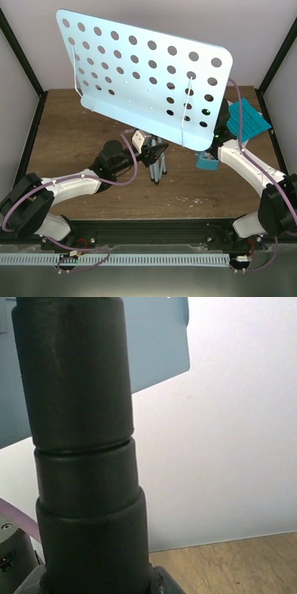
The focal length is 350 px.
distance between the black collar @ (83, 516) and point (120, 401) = 2.4 centimeters.
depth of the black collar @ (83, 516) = 6.9 centimeters.
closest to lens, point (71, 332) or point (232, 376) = Point (71, 332).
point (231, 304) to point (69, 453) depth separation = 59.4 centimeters.
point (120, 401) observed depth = 6.9 centimeters.
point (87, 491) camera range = 6.7 centimeters.
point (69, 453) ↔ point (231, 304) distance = 66.6 centimeters.
